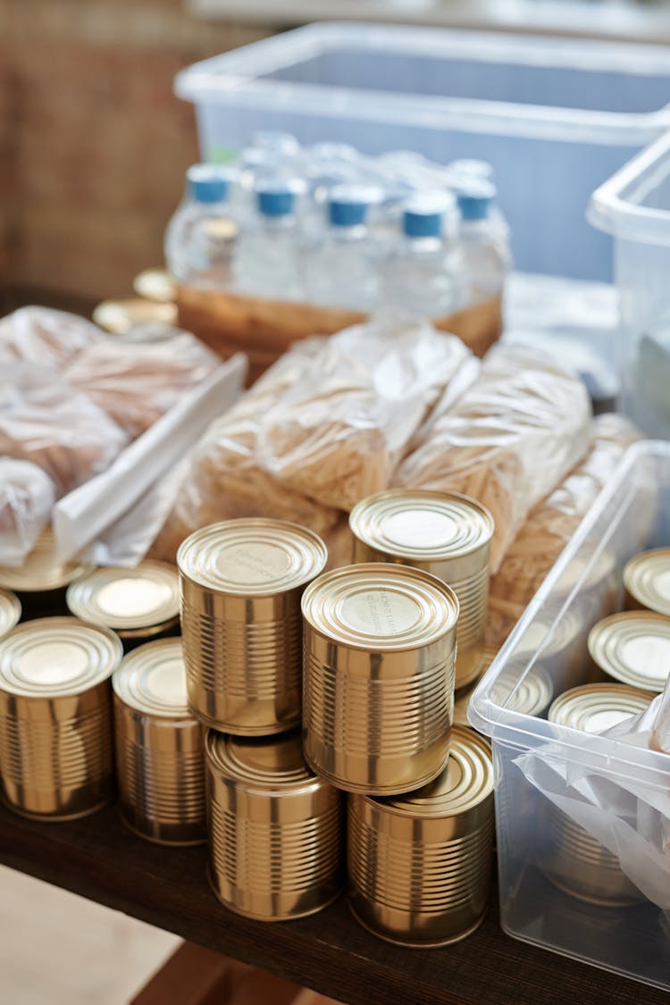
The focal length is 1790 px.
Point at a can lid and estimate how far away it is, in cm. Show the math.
Position in the image: (381, 606)
Endpoints: (303, 602), (457, 610)
Apparent size = √((457 − 303)² + (610 − 602)²) = 154 px
Real size ≈ 8.0 cm
Distance from the camera = focal length × real size / apparent size = 1790 × 8.0 / 154 = 93.0 cm
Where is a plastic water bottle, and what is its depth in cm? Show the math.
Position in the image: (203, 228)
Endpoints: (196, 284), (211, 163)
Apparent size = √((211 − 196)² + (284 − 163)²) = 122 px
Real size ≈ 9.0 cm
Distance from the camera = focal length × real size / apparent size = 1790 × 9.0 / 122 = 132.0 cm
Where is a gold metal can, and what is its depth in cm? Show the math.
Position in the image: (379, 675)
Endpoints: (377, 794), (381, 563)
Apparent size = √((381 − 377)² + (794 − 563)²) = 231 px
Real size ≈ 11.7 cm
Distance from the camera = focal length × real size / apparent size = 1790 × 11.7 / 231 = 90.7 cm
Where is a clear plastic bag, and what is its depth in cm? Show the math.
Position in the image: (505, 439)
Endpoints: (452, 490), (568, 374)
Apparent size = √((568 − 452)² + (490 − 374)²) = 164 px
Real size ≈ 10.1 cm
Distance from the camera = focal length × real size / apparent size = 1790 × 10.1 / 164 = 110.2 cm
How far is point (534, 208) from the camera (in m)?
1.420
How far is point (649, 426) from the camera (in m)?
1.234
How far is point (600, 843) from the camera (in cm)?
92.3
